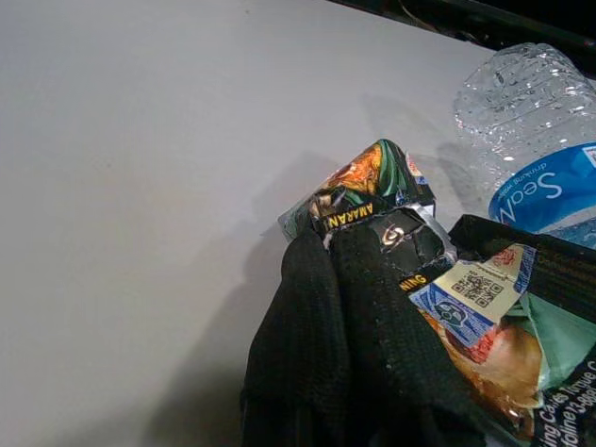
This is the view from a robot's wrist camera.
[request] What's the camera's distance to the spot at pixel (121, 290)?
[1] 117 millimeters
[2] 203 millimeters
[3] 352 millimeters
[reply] 1
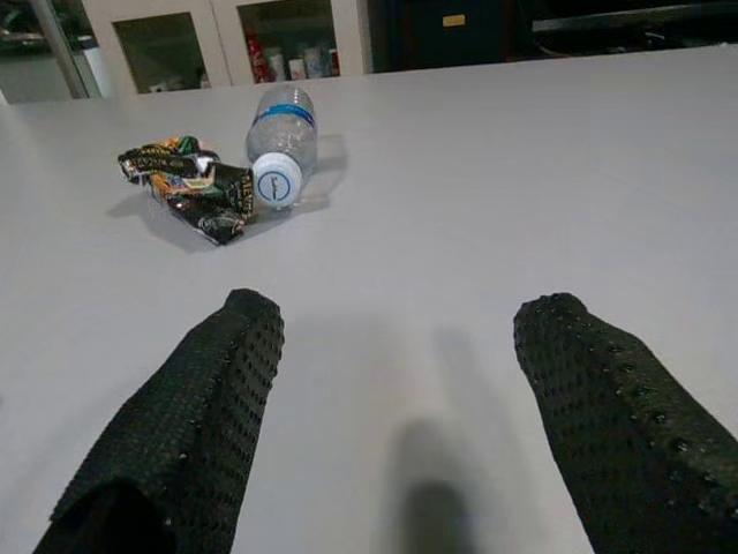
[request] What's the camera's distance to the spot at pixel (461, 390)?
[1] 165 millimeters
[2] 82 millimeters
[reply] 1
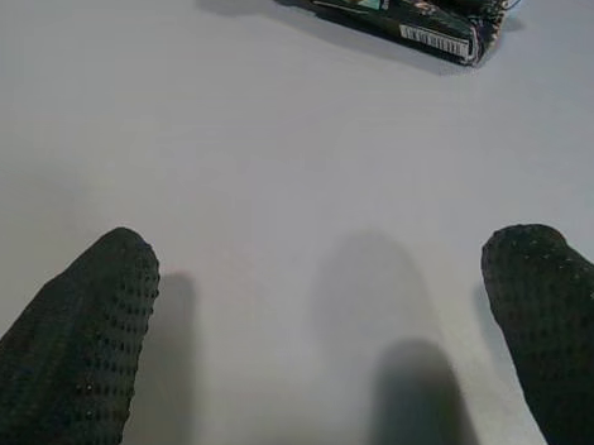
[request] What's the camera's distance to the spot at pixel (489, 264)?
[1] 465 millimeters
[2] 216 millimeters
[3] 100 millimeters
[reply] 3
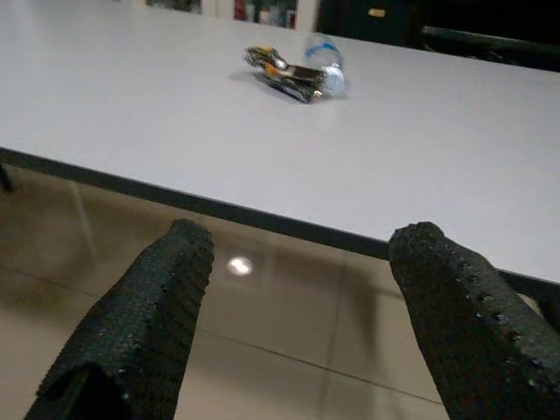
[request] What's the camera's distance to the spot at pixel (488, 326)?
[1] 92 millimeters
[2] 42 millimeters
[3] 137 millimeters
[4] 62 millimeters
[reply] 4
